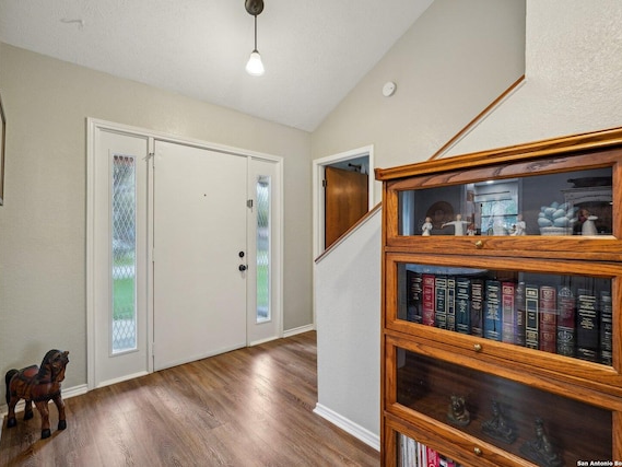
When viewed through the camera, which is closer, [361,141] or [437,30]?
[437,30]

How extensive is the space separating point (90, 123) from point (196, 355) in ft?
7.25

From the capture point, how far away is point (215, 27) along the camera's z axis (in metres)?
2.58

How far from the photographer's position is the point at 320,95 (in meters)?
3.45

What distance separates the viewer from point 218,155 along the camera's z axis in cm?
321

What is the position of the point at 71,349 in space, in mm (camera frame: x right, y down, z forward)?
(-1819, 882, 2464)

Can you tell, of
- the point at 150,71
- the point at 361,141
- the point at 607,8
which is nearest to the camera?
the point at 607,8

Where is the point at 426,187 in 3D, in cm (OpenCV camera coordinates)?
(48, -19, 129)

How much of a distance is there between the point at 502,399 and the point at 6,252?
3.02m

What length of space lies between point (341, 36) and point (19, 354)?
3.57 meters

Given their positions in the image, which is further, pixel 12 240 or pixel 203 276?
pixel 203 276

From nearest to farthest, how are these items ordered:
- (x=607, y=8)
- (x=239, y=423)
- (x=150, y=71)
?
(x=607, y=8), (x=239, y=423), (x=150, y=71)

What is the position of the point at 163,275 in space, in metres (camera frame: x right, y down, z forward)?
(-1.32, 0.37, 2.88)

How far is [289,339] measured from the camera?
3.65 meters

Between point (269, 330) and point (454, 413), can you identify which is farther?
point (269, 330)

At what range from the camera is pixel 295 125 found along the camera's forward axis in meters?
3.77

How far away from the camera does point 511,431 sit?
113 cm

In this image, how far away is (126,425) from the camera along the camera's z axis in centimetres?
207

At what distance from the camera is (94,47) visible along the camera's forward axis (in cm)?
244

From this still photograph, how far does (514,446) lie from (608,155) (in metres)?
1.01

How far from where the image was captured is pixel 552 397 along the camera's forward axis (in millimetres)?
1023

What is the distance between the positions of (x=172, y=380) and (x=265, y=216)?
71.5 inches

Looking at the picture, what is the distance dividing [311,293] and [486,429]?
114 inches
